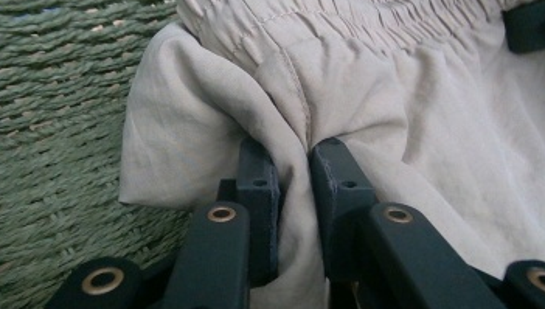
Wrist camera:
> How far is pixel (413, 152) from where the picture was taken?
Roughly 13.2 cm.
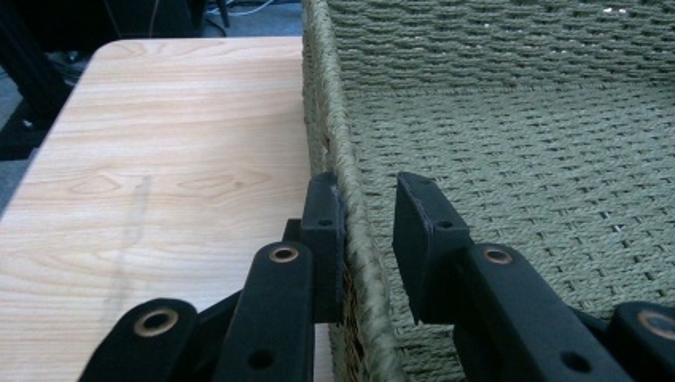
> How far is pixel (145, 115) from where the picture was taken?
Roughly 27.7 cm.
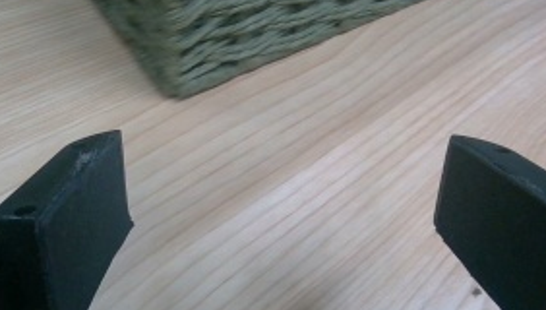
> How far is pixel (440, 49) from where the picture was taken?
Roughly 20.9 cm.
